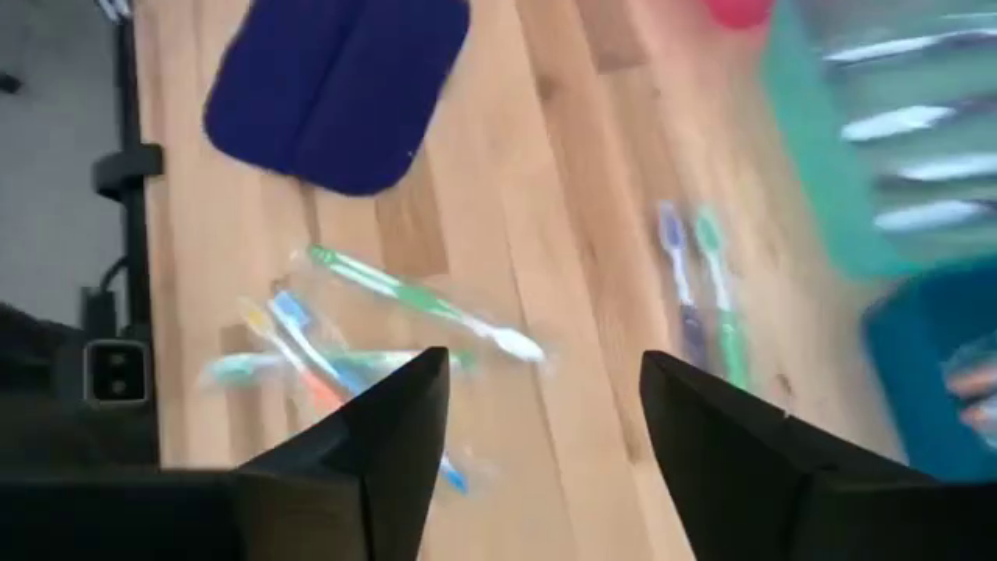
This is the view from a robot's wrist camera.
The fingertips would draw level with the toothbrush at pixel column 340, row 264 after a forward move of 24.6cm.
The lateral move that lines the hand up with the toothbrush at pixel column 340, row 264 is 12.4cm to the left.
